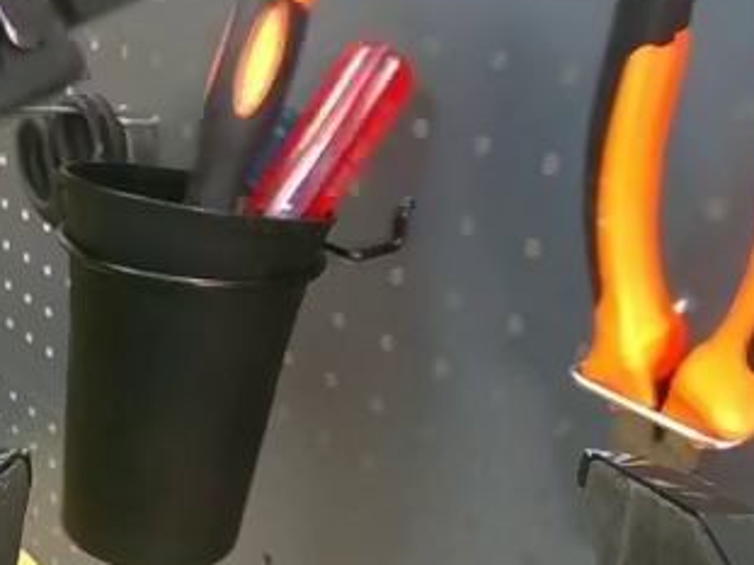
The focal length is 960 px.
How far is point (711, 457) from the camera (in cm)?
25.5
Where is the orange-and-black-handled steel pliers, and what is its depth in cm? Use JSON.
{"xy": [713, 394], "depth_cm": 21.6}
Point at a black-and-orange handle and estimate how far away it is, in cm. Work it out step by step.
Pixel: (250, 71)
Opposite edges: (213, 71), (287, 94)
Size in pixels = √((287 − 213)² + (94 − 71)²) = 77 px
Physical size ≈ 2.1 cm
Distance from the camera = focal length × physical size / size in pixels = 960 × 2.1 / 77 = 26.2 cm
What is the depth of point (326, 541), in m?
0.392
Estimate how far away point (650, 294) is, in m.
0.228
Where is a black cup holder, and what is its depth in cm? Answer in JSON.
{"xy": [185, 294], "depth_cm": 26.8}
